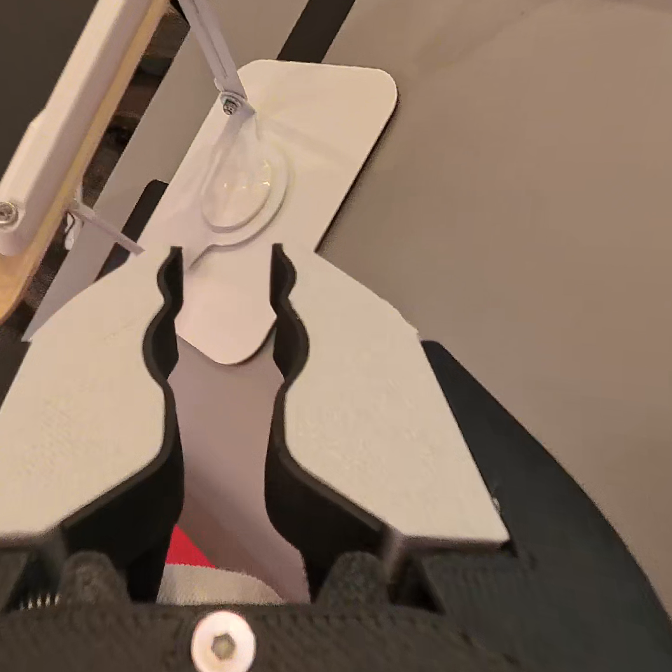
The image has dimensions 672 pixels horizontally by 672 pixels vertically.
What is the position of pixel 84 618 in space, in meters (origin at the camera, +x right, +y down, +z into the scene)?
(-0.026, 0.028, 0.049)

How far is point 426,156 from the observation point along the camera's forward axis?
320 millimetres

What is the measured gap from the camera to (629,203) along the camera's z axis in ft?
0.885

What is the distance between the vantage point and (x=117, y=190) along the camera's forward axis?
44.9 cm

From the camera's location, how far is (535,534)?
0.235 ft

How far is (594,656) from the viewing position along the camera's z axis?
0.203 feet

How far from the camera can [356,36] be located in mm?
369

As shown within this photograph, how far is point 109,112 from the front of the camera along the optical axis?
0.218 m

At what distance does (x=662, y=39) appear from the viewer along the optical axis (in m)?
0.283

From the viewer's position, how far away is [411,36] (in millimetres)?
348

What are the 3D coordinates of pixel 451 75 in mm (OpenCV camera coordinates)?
(66, -164, 327)
